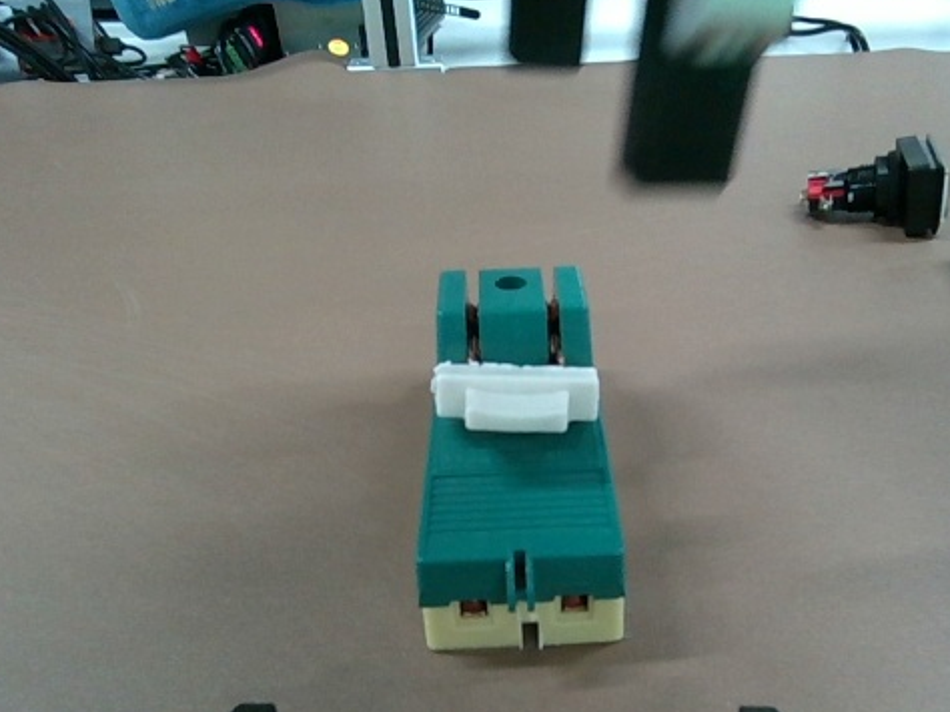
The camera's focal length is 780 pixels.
Q1. Grasp planning: width of the switch located at x=520, y=504?
A1. 1.7 inches

Q2. How far would I have to move to get from the white lever located at x=520, y=394 to the switch located at x=520, y=504 in a straight line?
A2. 1.0 inches

